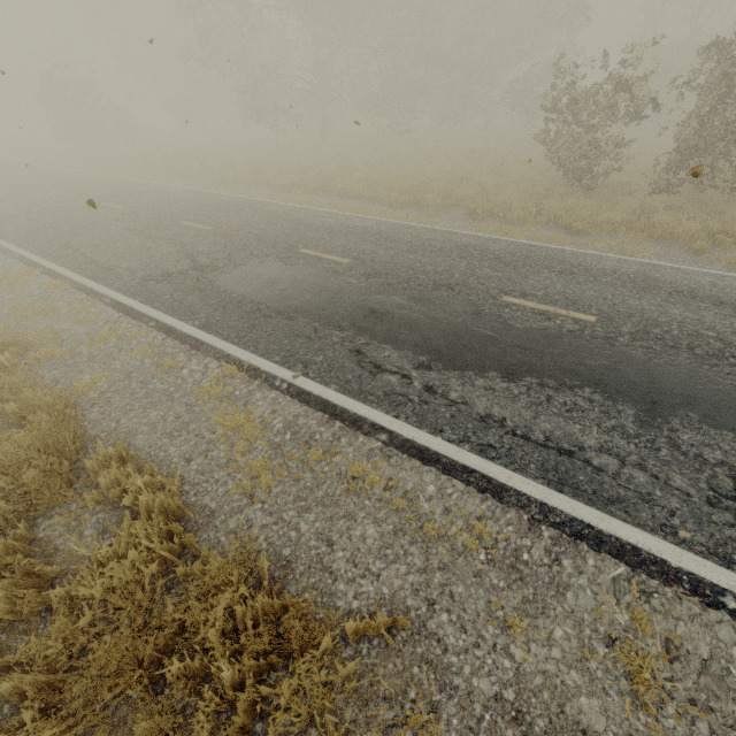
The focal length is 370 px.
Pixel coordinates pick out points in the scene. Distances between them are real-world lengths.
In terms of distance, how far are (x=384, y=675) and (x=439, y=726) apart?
444mm

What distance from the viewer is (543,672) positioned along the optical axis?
8.65ft

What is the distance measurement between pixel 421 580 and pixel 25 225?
1565 centimetres

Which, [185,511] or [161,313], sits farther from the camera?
[161,313]

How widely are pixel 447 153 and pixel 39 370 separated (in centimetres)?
2273

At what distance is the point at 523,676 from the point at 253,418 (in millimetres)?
3725

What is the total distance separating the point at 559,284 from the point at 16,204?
1919cm

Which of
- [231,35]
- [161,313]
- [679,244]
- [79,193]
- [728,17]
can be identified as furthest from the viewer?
[728,17]

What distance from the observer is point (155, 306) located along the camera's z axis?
23.2ft

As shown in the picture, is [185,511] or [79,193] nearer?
[185,511]

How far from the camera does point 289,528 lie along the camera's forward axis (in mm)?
3566

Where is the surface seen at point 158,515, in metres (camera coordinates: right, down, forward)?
(-1.96, 1.38, 3.44)

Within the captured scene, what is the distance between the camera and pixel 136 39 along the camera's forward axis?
32344mm

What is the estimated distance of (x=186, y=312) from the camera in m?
6.81

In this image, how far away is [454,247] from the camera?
8.90m

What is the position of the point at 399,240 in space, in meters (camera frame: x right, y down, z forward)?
(0.81, -3.24, 9.39)

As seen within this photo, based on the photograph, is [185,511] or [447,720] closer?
[447,720]

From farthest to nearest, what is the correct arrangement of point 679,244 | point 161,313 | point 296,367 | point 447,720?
point 679,244
point 161,313
point 296,367
point 447,720

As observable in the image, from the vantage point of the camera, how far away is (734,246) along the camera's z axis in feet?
28.9

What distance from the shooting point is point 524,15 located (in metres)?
24.4

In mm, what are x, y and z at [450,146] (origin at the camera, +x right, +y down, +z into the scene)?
(5254, -14146, 23516)
